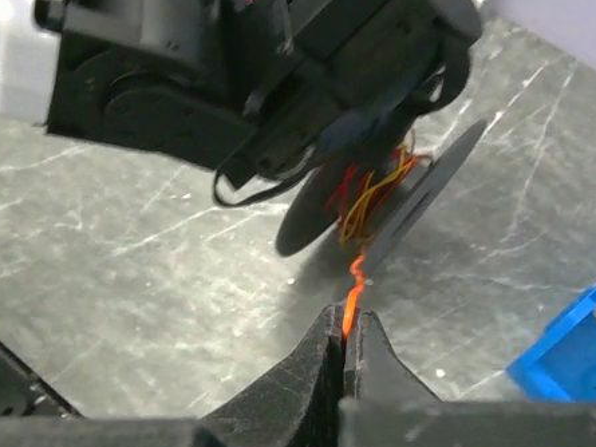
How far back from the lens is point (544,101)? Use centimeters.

That's 70.7 centimeters.

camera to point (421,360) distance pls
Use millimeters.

Point (421,360) sits about 533 millimeters away.

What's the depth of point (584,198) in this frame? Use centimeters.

I'd say 63.3 centimeters.

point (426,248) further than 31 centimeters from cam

yes

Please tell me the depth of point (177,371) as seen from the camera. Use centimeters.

52.5 centimeters from the camera.

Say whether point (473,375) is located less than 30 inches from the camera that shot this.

yes

